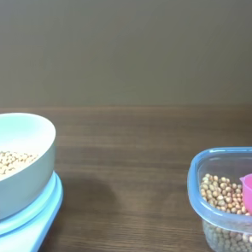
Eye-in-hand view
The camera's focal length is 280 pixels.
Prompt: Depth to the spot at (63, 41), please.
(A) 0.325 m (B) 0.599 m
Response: (B) 0.599 m

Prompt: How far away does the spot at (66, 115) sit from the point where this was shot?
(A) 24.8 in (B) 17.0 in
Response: (A) 24.8 in

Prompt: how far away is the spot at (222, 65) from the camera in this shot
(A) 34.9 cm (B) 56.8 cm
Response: (B) 56.8 cm

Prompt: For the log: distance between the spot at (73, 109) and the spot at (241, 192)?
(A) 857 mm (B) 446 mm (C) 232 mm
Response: (B) 446 mm

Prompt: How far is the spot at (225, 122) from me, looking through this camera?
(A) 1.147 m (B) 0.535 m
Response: (B) 0.535 m

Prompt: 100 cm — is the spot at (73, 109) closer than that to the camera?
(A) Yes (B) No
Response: (A) Yes

